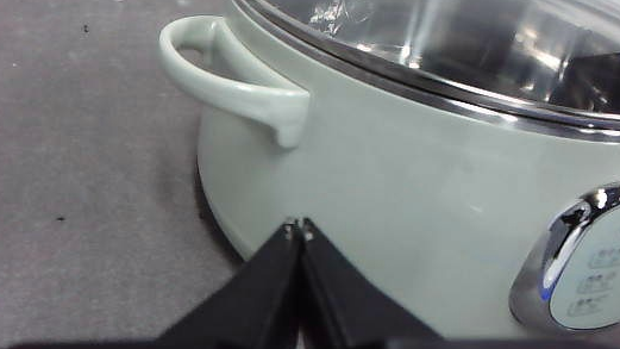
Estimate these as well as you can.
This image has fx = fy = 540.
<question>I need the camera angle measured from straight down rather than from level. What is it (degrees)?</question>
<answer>Roughly 53°.</answer>
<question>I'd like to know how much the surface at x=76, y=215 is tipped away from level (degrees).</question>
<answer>Roughly 0°.</answer>
